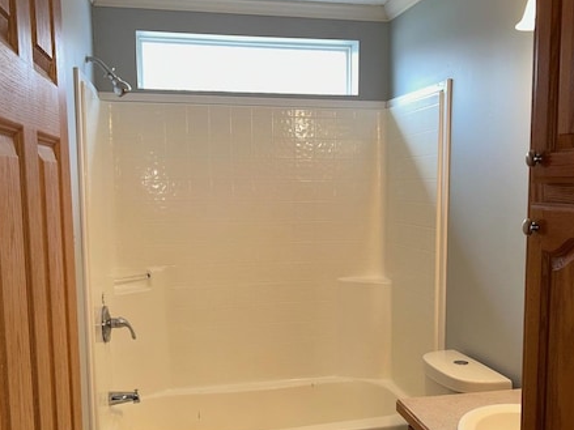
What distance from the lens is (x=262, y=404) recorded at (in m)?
3.39

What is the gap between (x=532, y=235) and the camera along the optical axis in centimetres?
96

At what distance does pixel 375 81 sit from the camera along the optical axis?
136 inches

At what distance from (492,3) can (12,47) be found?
1.92 metres

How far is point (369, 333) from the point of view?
343cm

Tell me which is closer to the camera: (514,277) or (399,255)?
(514,277)

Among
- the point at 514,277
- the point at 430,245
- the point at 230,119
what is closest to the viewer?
the point at 514,277

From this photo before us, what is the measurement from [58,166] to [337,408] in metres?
2.69

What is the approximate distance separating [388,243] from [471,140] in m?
1.11

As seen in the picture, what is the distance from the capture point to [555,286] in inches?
34.7

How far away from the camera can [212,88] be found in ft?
11.0

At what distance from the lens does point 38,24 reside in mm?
1034

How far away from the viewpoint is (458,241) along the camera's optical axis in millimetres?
2566

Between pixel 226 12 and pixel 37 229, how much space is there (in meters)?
2.53

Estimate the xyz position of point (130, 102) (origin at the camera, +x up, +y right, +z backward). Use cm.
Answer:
(59, -82, -323)

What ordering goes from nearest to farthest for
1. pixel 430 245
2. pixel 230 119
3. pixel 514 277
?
pixel 514 277 → pixel 430 245 → pixel 230 119

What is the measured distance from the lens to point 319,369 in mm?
3526

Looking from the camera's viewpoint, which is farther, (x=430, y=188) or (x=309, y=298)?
(x=309, y=298)

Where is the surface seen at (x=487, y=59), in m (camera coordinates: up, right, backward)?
(0.60, 0.78, -2.31)

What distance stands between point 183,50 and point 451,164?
5.25 feet

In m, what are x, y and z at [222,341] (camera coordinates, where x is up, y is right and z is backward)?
(-0.72, -0.36, -3.41)

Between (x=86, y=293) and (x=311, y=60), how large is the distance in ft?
6.04

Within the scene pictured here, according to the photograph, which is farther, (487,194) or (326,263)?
(326,263)
